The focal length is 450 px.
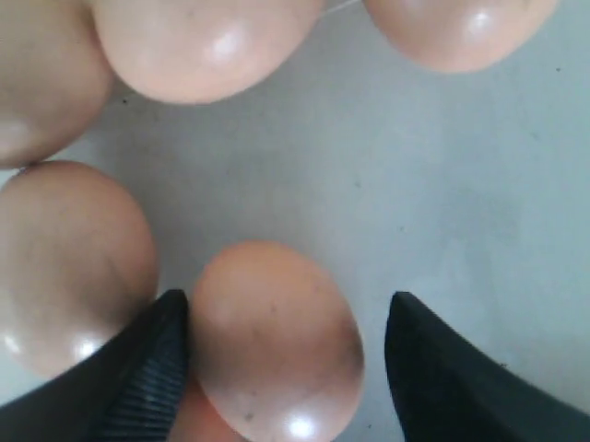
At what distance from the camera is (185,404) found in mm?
113

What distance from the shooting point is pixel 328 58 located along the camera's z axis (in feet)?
0.414

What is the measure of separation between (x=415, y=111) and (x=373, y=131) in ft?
0.041

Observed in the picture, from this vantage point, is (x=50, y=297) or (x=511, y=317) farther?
(x=511, y=317)

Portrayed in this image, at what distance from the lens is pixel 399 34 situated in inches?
3.52

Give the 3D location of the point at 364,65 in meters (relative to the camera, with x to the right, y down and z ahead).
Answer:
(0.020, -0.038, 0.126)

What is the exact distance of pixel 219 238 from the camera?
0.143 metres

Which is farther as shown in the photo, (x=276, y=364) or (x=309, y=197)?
(x=309, y=197)

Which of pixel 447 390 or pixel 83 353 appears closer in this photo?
pixel 447 390

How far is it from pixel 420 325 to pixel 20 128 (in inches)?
3.80

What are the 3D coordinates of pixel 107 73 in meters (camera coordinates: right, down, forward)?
(-0.043, -0.030, 0.105)

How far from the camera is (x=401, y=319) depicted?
0.349 feet

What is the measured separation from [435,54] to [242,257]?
2.40 inches

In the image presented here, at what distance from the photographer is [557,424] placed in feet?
0.211

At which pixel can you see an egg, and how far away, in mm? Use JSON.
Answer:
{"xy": [272, 342], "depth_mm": 97}

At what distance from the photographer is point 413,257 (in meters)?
0.139

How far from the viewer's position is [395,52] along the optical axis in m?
0.124

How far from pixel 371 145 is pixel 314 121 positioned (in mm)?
18
